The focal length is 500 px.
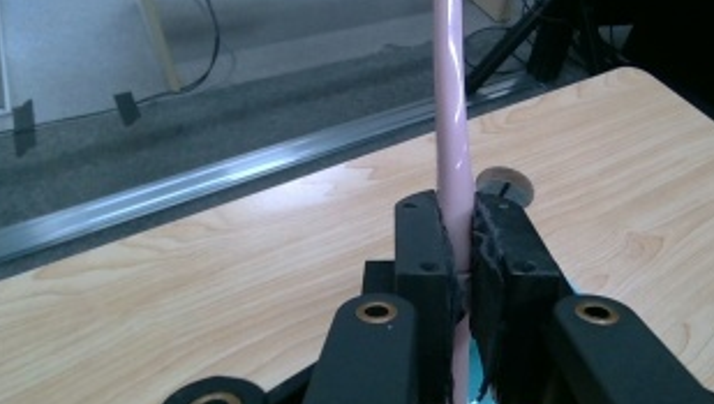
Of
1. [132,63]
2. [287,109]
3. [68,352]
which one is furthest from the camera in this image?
[132,63]

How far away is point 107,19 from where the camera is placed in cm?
180.8

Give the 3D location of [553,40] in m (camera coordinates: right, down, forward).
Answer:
(0.640, -0.527, 1.604)

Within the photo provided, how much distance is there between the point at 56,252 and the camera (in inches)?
46.51

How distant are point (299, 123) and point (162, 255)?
1150mm

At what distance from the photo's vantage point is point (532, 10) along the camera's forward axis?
1.530 meters

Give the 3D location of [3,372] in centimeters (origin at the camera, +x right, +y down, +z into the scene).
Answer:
(-20.7, 10.1, 30.9)

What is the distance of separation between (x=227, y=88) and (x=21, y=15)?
80.1cm

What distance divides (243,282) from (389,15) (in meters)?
1.751

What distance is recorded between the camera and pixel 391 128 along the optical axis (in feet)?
4.849

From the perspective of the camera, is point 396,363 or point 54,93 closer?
point 396,363

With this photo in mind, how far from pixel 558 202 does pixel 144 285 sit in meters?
0.321

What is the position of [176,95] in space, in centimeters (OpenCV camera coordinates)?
(-52.7, -31.2, 155.2)

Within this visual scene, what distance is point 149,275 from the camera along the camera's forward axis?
35.6cm

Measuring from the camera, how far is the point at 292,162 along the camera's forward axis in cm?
136.2

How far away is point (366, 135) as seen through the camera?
1.450 metres

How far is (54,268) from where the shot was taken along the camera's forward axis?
35.9 cm

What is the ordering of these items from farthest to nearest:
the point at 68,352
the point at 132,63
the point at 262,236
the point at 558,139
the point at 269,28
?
the point at 269,28 > the point at 132,63 > the point at 558,139 > the point at 262,236 > the point at 68,352

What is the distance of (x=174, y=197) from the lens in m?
1.266

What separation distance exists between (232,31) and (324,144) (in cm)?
65.7

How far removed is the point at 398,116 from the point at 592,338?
4.838 ft

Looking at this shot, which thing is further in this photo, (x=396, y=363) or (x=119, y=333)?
(x=119, y=333)
